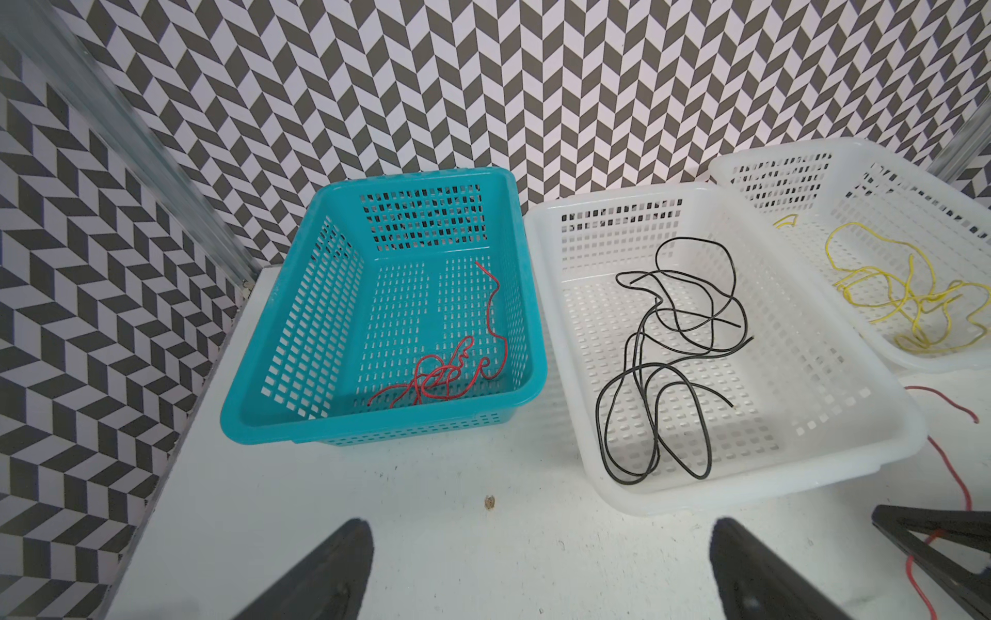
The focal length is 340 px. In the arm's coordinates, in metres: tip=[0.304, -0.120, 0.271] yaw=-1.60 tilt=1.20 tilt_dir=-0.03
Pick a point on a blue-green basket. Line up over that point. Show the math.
Blue-green basket: at (376, 427)
Spot straight below the gripper: below the image
Error right in the image ≈ -0.124 m
Error up in the image ≈ 0.115 m
Image right, in the arm's axes = (cos(yaw), sin(yaw)) = (cos(-1.60), sin(-1.60)) = (-0.029, -1.000)
Image up, in the arm's axes = (-sin(yaw), cos(yaw)) = (1.000, -0.029)
Move = error right × image right + error up × image up = -0.124 × (-0.029, -1.000) + 0.115 × (1.000, -0.029) = (0.119, 0.121) m
Target = tip + move = (0.304, -0.120) + (0.119, 0.121) = (0.423, 0.001) m
Length of the move = √(0.119² + 0.121²) = 0.170 m
Lined up before the move (within 0.02 m)? 0.170 ≥ 0.02, so no
